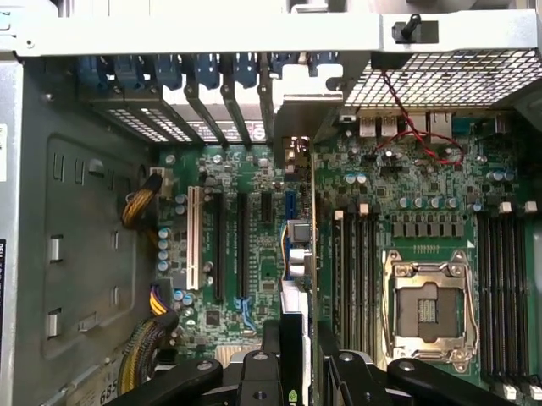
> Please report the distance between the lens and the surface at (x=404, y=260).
28.3 cm
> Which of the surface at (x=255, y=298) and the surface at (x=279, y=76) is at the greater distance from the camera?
the surface at (x=255, y=298)
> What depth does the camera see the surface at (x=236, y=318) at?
28.6 cm
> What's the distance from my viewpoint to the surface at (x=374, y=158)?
27.0 cm
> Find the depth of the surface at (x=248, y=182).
29.3 cm
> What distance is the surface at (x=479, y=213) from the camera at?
28.0 cm
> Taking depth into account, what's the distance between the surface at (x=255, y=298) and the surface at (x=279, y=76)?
18.4 cm
